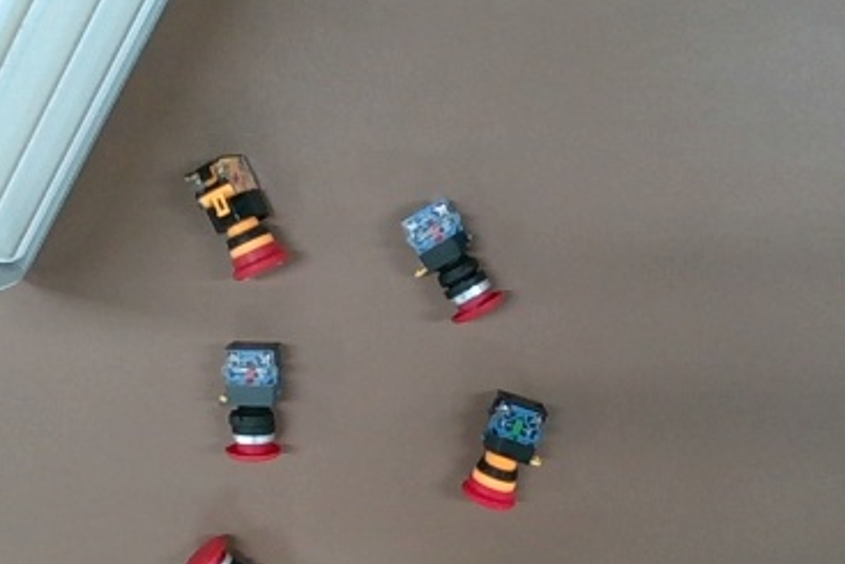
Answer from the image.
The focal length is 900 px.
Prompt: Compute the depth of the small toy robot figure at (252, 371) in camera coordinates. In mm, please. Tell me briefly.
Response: That's 598mm.

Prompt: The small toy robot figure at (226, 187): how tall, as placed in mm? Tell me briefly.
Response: Its top is 30mm up.

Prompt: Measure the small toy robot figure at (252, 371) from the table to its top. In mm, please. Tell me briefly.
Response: It stands 25mm high.

